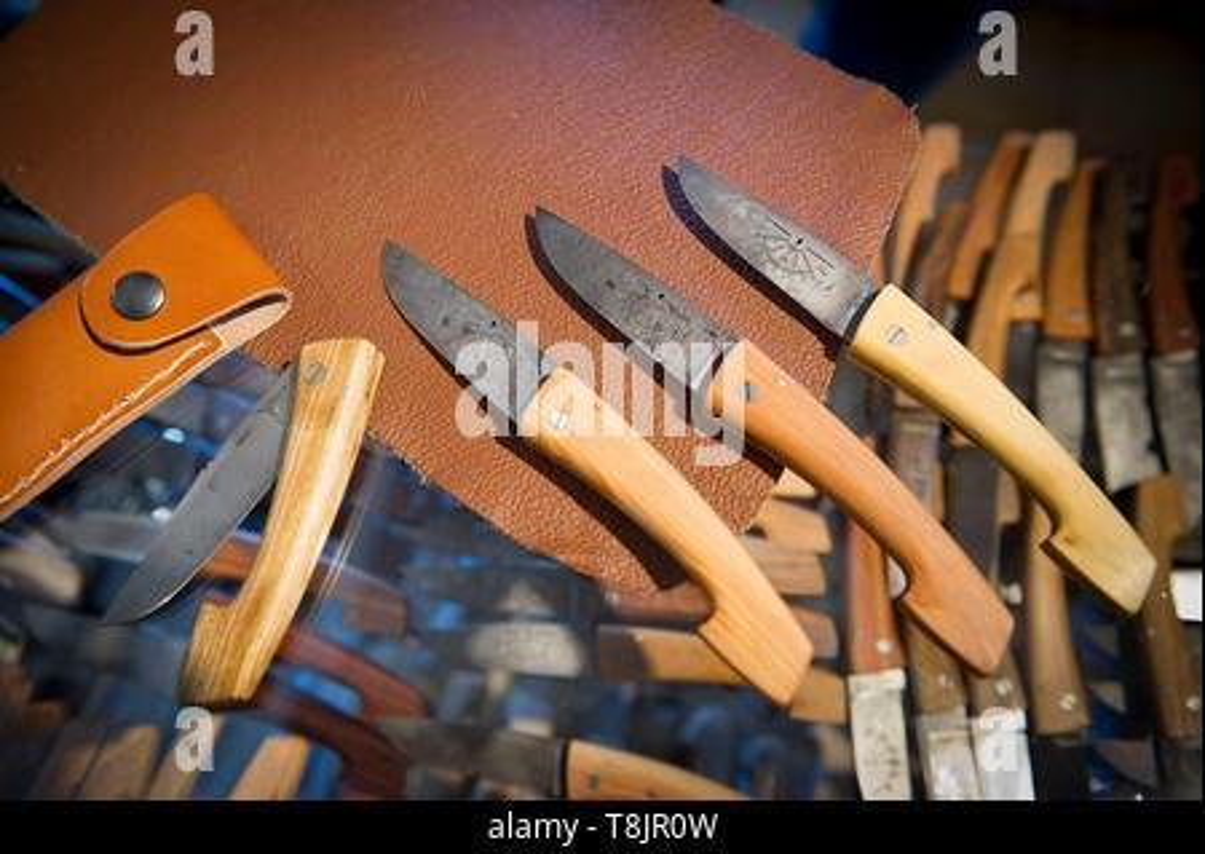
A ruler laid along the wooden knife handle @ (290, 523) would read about 11.7 cm.
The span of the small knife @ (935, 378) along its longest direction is 19.4 cm.
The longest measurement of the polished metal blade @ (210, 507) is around 9.3 cm.
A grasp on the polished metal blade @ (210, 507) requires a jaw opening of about 1.8 cm.
